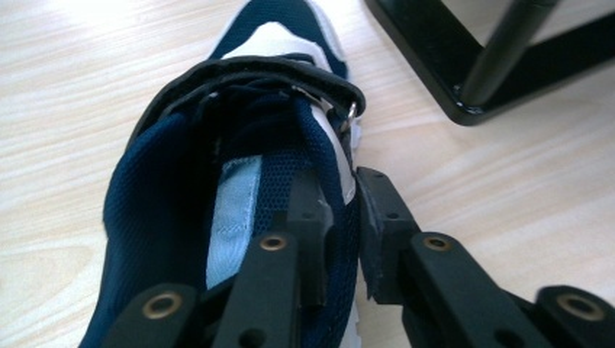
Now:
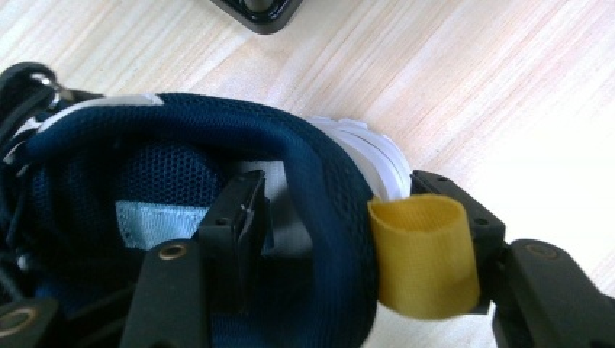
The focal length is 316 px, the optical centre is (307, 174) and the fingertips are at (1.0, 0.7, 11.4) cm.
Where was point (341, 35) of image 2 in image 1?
[525, 153]
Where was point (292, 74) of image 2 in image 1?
[468, 162]
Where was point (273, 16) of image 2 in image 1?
[470, 111]
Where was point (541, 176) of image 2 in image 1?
out of view
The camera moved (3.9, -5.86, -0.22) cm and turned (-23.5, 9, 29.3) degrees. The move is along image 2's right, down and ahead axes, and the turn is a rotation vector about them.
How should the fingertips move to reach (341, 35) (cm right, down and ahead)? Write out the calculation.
Same point in image 1: (525, 153)
Lens distortion: small
Corrected for the turn = (525, 153) rotated by (23.5, -9, -29.3) degrees = (418, -84)
Shift in y = -84 − 35 = -119 px
Pixels from centre = -84 − 174 = -258 px
Depth = (focal length × move down − pixels from centre × move ahead) / shift = (316 × (-5.86) − (-258) × (-0.22)) / (-119) = (-1851.76 − 56.76) / (-119) = -1908.52 / (-119) = 16.0 cm
Right of the camera = (x − centre x) × depth / focal length = (341 − 307) × 16.0 / 316 = 1.7 cm
Down from the camera = (y − centre y) × depth / focal length = (35 − 174) × 16.0 / 316 = -7.0 cm
From the fingertips = (right, down, depth) − fingertips = (1.7, -7.0, 16.0) − (1.0, 0.7, 11.4) = (0.7, -7.7, 4.6) cm
Between the fingers? no
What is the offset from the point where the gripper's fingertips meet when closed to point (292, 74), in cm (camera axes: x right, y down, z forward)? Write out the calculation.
Same point in image 1: (468, 162)
Lens distortion: small
Corrected for the turn = (468, 162) rotated by (23.5, -9, -29.3) degrees = (368, -43)
Shift in y = -43 − 74 = -117 px
Pixels from centre = -43 − 174 = -217 px
Depth = (focal length × move down − pixels from centre × move ahead) / shift = (316 × (-5.86) − (-217) × (-0.22)) / (-117) = (-1851.76 − 47.74) / (-117) = -1899.5 / (-117) = 16.2 cm
Right of the camera = (x − centre x) × depth / focal length = (292 − 307) × 16.2 / 316 = -0.8 cm
Down from the camera = (y − centre y) × depth / focal length = (74 − 174) × 16.2 / 316 = -5.1 cm
From the fingertips = (right, down, depth) − fingertips = (-0.8, -5.1, 16.2) − (1.0, 0.7, 11.4) = (-1.8, -5.8, 4.8) cm
Between the fingers? no
